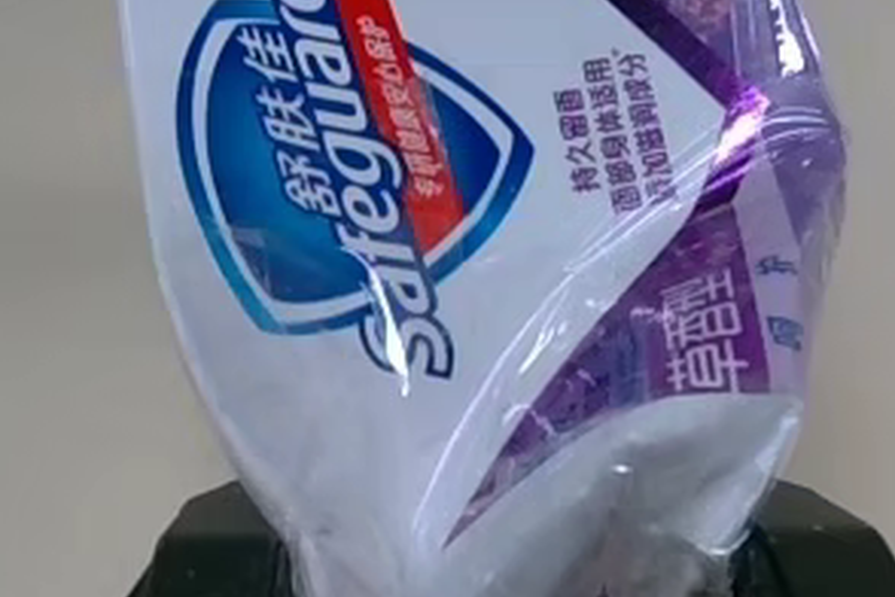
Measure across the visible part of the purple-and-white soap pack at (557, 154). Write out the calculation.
Actual size ≈ 5.3 cm
Edges: (153, 246), (827, 94)
Size in pixels = sqrt((827 - 153)^2 + (246 - 94)^2) = 691 px
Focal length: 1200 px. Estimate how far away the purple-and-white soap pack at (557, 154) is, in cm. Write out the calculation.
Distance = focal length * actual size / size in pixels = 1200 * 5.3 / 691 = 9.2 cm
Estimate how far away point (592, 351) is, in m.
0.083
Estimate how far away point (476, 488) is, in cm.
7.9
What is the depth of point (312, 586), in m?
0.078
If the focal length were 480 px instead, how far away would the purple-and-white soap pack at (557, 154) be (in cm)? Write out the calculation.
Distance = focal length * actual size / size in pixels = 480 * 5.3 / 691 = 3.7 cm
